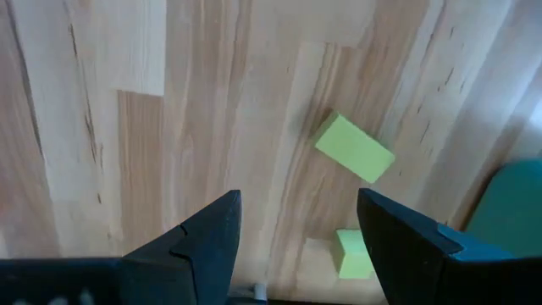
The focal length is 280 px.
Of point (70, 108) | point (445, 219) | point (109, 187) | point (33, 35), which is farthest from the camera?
point (445, 219)

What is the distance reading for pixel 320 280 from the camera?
0.968ft

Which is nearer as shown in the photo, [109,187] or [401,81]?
[401,81]

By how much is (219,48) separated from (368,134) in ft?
0.43

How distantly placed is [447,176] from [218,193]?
0.669 feet

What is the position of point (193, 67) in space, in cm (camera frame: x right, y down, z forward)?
(-5.7, -5.9, 18.9)

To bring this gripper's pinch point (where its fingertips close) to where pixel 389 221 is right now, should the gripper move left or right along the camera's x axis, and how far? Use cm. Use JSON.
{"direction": "right", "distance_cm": 2.3}

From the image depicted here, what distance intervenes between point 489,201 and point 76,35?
0.34 m

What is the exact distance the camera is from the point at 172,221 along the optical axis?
247 millimetres

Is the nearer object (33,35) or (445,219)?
(33,35)

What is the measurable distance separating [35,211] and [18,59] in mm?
128

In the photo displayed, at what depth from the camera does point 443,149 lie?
0.23 m

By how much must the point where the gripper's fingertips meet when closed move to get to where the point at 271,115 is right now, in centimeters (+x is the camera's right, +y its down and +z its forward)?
(-1.4, -4.7, 10.0)

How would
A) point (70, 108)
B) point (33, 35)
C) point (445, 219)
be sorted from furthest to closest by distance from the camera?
point (445, 219), point (70, 108), point (33, 35)

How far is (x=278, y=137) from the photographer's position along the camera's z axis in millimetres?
218

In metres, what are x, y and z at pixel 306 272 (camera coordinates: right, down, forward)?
(0.031, 0.125, 0.288)

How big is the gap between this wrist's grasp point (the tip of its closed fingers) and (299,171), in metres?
0.12

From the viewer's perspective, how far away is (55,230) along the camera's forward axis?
0.795 feet

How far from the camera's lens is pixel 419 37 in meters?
0.19

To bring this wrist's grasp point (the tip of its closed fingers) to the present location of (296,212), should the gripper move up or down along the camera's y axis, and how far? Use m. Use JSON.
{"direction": "down", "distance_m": 0.035}

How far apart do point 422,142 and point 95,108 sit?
25.5 centimetres

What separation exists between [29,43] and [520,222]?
0.36 metres

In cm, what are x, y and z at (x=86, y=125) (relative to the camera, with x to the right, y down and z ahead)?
(-14.1, -2.0, 20.2)

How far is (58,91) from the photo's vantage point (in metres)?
0.19

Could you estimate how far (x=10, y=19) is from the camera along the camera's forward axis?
169 mm

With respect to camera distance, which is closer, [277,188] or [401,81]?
[401,81]

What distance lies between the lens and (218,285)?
0.253 feet
